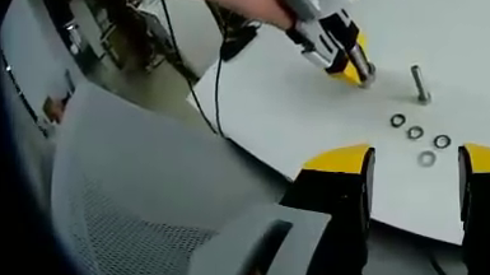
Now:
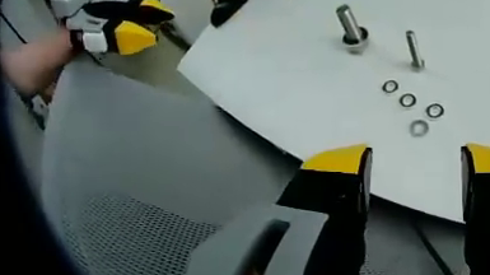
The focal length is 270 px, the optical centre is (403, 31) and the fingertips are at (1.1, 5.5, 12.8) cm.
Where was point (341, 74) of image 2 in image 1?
[349, 108]
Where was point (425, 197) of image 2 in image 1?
[433, 224]
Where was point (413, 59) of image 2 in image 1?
[419, 92]
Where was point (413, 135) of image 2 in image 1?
[421, 165]
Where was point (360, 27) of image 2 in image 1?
[368, 62]
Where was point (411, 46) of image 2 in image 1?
[417, 80]
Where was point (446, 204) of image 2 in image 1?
[454, 230]
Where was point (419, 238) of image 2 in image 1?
[429, 263]
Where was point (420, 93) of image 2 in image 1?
[427, 125]
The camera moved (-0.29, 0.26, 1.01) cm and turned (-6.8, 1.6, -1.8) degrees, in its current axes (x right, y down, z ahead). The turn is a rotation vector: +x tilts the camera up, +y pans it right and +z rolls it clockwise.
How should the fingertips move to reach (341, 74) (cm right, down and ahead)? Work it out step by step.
Same point in image 1: (349, 108)
Lens distortion: small
Without the rotation = (349, 108) rotated by (6.8, -1.6, 1.8) degrees = (341, 73)
Parallax in y = 73 - 74 = -1 px, too small to triangulate
Depth ~ 34.2 cm
Right of the camera ~ -8.0 cm
Down from the camera ~ 5.7 cm
Offset = (right, down, depth) - fingertips = (-8.0, 5.7, 34.2) - (1.1, 5.5, 12.8) = (-9.1, 0.2, 21.4) cm
Between the fingers? no
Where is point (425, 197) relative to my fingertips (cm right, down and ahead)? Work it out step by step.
Same point in image 1: (433, 224)
Lens distortion: too large to triangulate
Depth ~ 21.3 cm
Right of the camera ~ 2.0 cm
Down from the camera ~ 15.3 cm
Offset = (right, down, depth) - fingertips = (2.0, 15.3, 21.3) - (1.1, 5.5, 12.8) = (0.9, 9.8, 8.5) cm
Between the fingers? no
